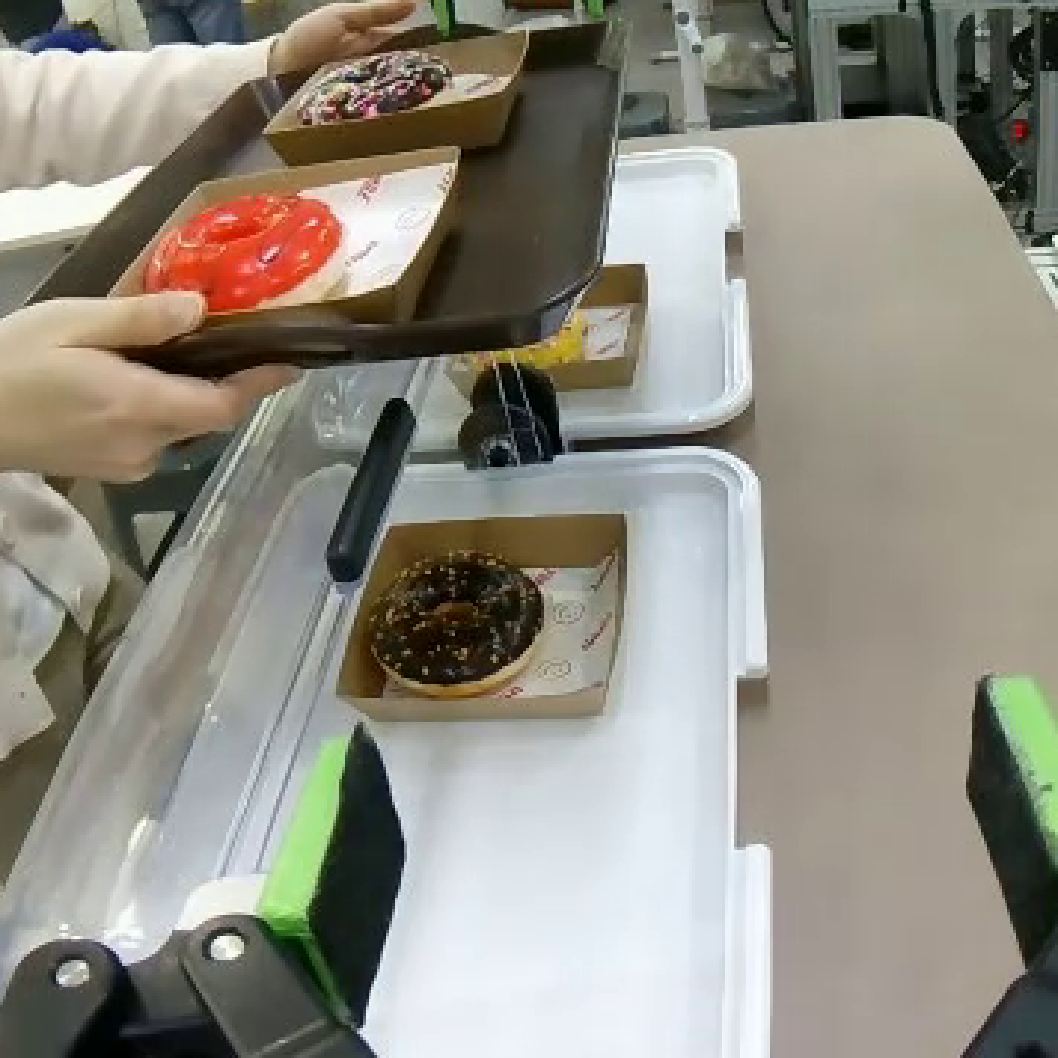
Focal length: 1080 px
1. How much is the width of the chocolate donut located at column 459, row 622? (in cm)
9.4 centimetres.
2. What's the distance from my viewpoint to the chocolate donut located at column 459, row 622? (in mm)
555 millimetres.
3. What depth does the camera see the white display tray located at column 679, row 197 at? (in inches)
38.4 inches.
